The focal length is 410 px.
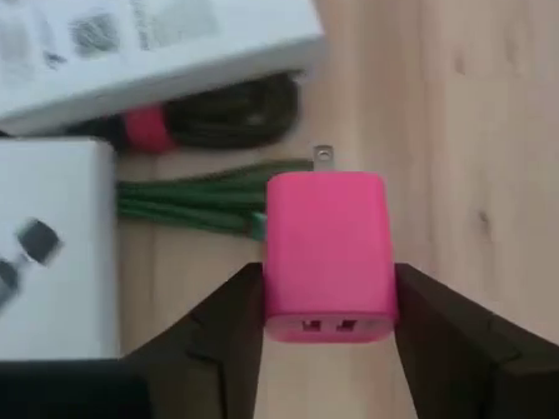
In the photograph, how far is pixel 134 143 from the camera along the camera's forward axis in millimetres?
164

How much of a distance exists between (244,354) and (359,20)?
167 millimetres

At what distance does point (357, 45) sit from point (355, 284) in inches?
5.23

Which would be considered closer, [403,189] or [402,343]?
[402,343]

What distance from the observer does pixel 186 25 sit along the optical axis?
0.136m

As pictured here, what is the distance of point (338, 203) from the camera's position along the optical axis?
10.1 centimetres

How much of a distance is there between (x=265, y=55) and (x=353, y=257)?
77mm

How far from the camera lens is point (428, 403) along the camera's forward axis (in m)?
0.080

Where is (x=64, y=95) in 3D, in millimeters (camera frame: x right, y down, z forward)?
(-69, -37, 132)

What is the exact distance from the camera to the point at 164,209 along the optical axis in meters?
0.163

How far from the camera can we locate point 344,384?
170 millimetres

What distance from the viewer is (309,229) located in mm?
99

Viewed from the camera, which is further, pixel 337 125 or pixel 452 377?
pixel 337 125

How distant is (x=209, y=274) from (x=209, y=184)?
0.038 m

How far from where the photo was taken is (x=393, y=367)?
17.2 cm

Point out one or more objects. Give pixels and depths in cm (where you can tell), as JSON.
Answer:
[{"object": "pink block", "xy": [330, 253], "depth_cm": 9.6}, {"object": "green cable", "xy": [188, 205]}, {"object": "red band", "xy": [149, 129]}]

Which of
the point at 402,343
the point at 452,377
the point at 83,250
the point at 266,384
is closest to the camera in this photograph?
the point at 452,377

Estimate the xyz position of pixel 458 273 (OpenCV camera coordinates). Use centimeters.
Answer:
(8.0, 2.8, 17.7)
